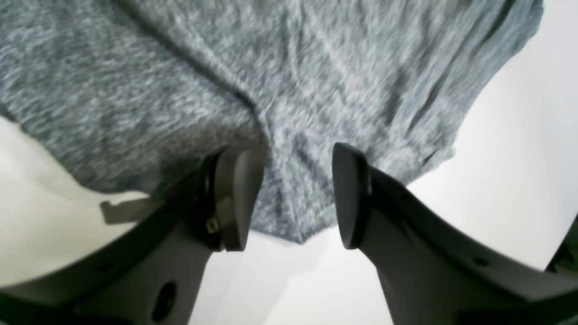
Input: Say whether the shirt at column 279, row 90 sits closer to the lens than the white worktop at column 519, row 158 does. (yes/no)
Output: Yes
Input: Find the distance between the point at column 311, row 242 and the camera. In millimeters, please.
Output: That's 165 mm.
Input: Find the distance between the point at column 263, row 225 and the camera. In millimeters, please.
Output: Estimated at 149 mm.
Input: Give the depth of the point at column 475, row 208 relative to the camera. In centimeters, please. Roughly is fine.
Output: Its depth is about 23 cm.
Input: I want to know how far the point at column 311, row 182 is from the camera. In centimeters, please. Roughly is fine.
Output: The depth is 16 cm.
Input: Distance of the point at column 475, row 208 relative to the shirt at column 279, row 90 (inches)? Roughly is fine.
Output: My estimate is 9 in.
